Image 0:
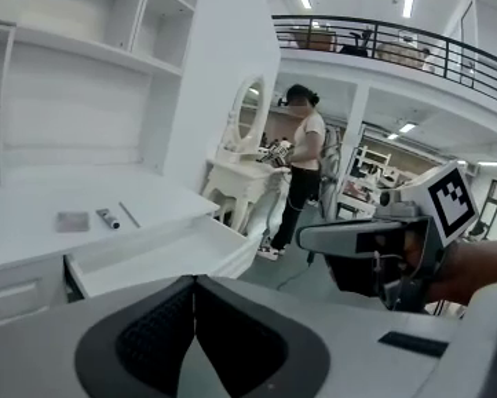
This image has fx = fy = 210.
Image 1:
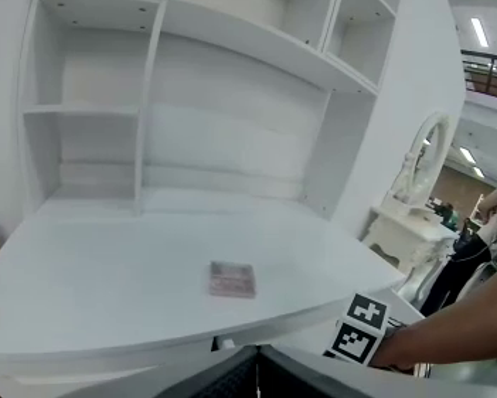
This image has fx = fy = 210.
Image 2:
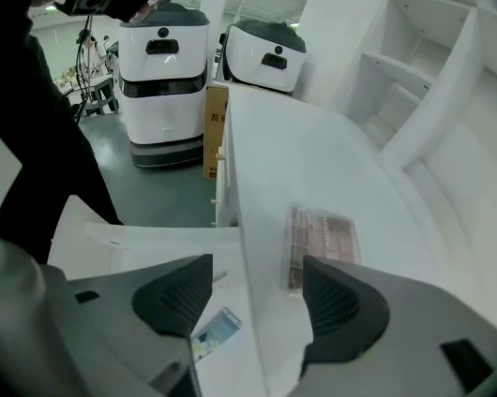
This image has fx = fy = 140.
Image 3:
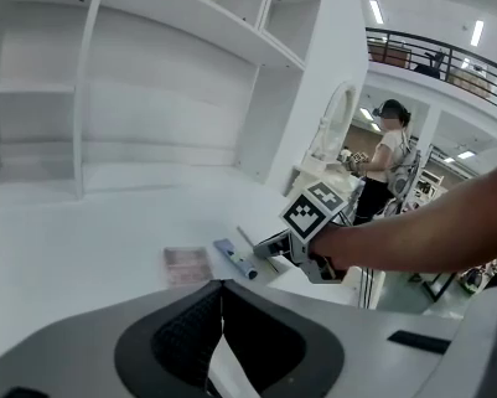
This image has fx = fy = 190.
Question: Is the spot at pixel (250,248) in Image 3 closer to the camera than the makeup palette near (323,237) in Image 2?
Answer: Nope.

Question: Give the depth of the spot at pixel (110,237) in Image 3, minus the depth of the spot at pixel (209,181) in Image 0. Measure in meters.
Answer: -1.46 m.

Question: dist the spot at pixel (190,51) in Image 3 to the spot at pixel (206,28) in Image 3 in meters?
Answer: Roughly 0.13 m.

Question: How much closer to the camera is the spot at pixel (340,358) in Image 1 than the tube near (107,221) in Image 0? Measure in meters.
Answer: 0.24 m.

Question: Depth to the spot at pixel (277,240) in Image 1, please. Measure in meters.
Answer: Roughly 0.57 m.

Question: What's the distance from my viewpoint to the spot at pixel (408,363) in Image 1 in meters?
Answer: Roughly 0.20 m.

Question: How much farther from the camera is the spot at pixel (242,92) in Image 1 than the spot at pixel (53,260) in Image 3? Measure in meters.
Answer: 0.55 m.

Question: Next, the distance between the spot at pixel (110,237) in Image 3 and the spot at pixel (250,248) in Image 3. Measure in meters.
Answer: Roughly 0.29 m.

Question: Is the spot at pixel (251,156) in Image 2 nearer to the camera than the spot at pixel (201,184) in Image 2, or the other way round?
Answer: The spot at pixel (251,156) in Image 2.

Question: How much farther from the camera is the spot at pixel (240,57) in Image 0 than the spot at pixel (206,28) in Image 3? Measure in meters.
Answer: 1.10 m.

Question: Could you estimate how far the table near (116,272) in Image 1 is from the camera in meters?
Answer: Roughly 0.32 m.

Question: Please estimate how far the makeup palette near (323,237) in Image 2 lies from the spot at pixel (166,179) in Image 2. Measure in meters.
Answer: Roughly 1.15 m.

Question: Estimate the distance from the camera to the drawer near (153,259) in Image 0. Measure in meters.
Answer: Roughly 0.62 m.

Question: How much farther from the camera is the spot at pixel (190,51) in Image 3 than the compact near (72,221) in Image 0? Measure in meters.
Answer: 0.13 m.

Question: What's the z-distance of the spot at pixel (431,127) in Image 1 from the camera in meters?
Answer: Roughly 1.31 m.

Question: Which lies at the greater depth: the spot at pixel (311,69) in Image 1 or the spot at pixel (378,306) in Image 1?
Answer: The spot at pixel (311,69) in Image 1.

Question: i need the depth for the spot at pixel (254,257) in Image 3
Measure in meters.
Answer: Roughly 0.40 m.

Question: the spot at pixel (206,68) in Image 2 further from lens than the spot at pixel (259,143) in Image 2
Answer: Yep.

